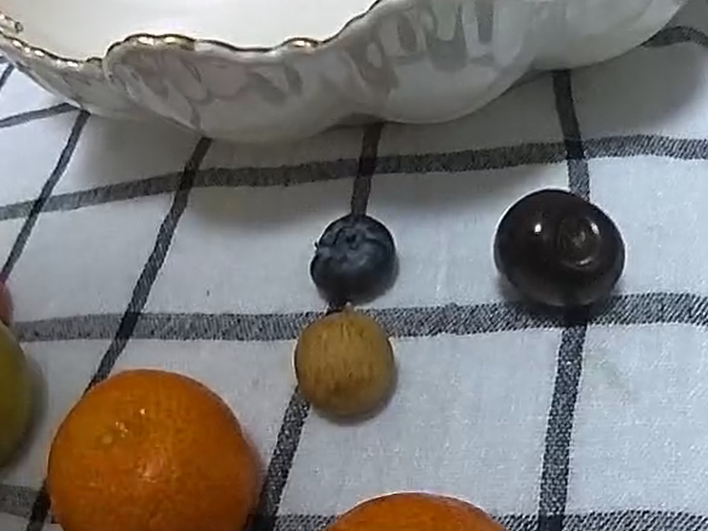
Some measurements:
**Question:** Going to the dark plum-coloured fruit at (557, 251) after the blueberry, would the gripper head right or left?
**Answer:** Right

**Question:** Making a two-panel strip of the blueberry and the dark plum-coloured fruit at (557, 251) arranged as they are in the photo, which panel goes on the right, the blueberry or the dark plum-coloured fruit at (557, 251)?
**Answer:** The dark plum-coloured fruit

